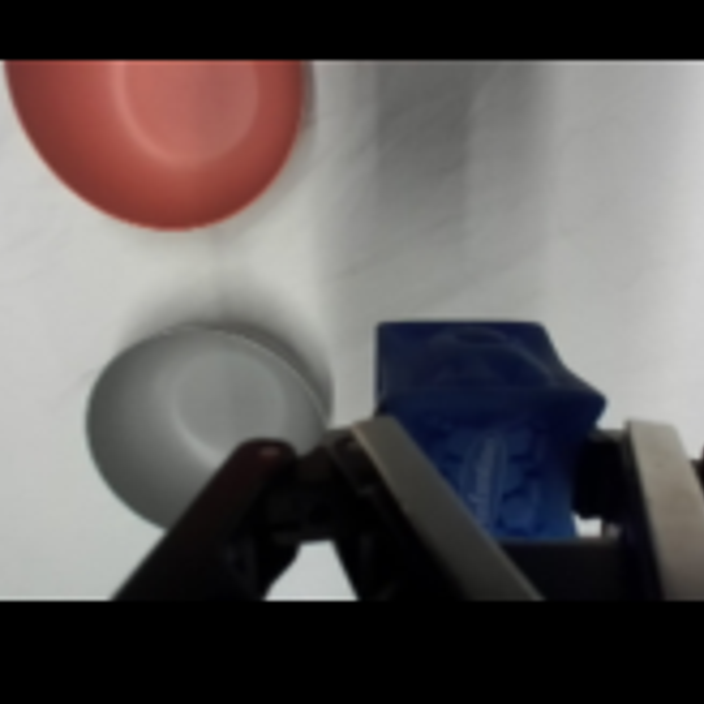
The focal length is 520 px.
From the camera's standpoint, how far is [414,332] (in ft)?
0.50

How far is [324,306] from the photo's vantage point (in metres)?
0.39

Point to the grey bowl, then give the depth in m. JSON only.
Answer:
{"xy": [191, 414], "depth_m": 0.428}

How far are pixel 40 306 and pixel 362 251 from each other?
9.90 inches

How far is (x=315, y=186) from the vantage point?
36.3cm

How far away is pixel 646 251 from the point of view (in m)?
0.37

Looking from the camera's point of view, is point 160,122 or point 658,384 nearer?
point 160,122

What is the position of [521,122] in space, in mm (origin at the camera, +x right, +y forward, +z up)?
(114, 342, 155)

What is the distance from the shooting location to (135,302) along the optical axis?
0.40m

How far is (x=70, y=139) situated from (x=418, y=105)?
22.4 centimetres

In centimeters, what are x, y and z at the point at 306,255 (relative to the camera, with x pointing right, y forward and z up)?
(-3.3, 38.1, 7.1)

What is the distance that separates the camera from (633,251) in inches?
14.51

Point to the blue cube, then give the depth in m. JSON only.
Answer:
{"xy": [482, 427], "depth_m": 0.124}

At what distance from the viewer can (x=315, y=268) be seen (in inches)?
15.10

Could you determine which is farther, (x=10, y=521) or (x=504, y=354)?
(x=10, y=521)

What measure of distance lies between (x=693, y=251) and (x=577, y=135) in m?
0.12

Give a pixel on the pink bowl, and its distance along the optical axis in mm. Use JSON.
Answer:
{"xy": [160, 135], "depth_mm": 356}

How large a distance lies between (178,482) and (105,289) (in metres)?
0.16

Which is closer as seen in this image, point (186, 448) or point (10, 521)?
point (186, 448)

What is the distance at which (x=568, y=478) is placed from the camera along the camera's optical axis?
0.417 ft
